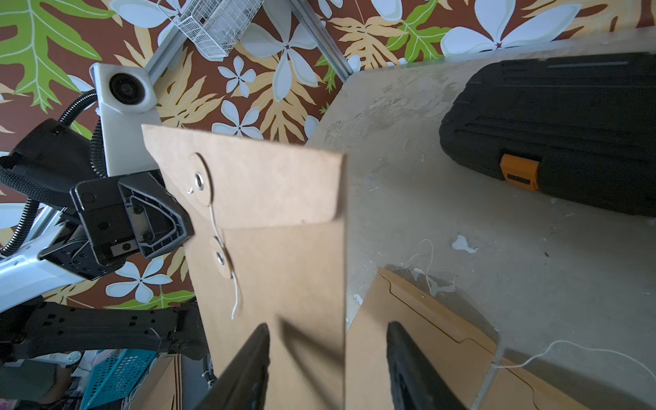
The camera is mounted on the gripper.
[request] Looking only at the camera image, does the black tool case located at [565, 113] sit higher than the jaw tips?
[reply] Yes.
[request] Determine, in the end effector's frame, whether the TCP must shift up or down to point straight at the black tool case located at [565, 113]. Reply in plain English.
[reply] To aim directly at the black tool case located at [565, 113], the end effector must shift, in its own frame, up.
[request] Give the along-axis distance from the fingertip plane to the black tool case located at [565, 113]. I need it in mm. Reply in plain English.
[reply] Measured along the approach axis, the fingertips are short of the black tool case located at [565, 113] by 206 mm.
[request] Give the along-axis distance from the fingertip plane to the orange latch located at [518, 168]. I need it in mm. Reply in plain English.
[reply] Measured along the approach axis, the fingertips are short of the orange latch located at [518, 168] by 201 mm.
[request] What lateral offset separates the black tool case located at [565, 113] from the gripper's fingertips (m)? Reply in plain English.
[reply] Compared with the fingertips, the black tool case located at [565, 113] sits off to the side by 0.260 m to the right.
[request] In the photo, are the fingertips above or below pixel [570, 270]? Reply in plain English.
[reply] The fingertips appear below pixel [570, 270] in the photo.
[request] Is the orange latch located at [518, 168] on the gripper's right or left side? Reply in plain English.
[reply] The lateral correction needed for the orange latch located at [518, 168] is to the right.
